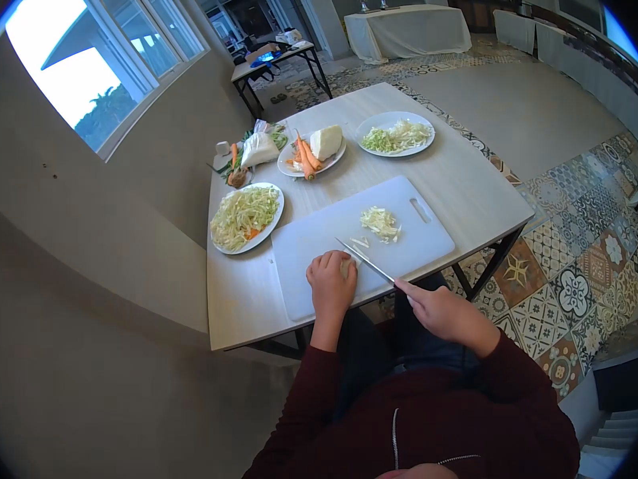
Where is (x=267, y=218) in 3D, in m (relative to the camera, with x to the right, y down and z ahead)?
(-0.124, -0.052, 0.589)

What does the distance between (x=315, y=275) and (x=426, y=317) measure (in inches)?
8.43

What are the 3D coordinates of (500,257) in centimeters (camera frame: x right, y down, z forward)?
(53.2, 4.8, 57.1)

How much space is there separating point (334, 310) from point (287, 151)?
19.95 inches

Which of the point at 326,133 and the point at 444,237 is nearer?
the point at 444,237

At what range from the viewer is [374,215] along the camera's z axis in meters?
0.496

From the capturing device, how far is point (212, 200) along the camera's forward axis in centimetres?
76.1

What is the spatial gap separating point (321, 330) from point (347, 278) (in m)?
0.104

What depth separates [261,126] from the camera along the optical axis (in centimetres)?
77.5

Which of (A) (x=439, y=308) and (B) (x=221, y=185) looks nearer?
(A) (x=439, y=308)

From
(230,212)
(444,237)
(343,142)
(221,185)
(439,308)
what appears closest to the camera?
(439,308)

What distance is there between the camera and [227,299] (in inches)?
20.89

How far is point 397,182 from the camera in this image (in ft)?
1.793

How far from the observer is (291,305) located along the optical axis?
1.549 feet

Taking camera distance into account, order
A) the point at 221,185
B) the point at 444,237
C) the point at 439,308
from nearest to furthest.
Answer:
the point at 439,308 < the point at 444,237 < the point at 221,185

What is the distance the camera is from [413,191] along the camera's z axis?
518mm

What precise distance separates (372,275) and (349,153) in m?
0.382

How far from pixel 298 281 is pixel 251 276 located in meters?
0.122

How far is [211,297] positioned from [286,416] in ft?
1.101

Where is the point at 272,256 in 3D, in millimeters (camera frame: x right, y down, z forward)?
(-106, 38, 551)

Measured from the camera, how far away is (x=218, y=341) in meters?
0.475

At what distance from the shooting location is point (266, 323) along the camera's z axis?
1.524 feet

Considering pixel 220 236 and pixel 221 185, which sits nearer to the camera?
pixel 220 236
